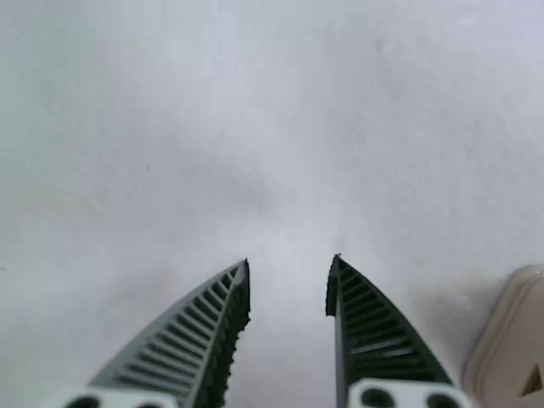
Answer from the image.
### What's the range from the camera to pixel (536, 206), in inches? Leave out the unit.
6.6

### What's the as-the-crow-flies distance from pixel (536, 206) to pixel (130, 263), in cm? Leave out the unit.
17.2

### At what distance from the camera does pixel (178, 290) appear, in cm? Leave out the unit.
15.2

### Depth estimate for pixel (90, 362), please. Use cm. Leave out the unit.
14.7

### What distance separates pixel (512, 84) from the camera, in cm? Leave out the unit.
16.8

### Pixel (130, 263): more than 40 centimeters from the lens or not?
no

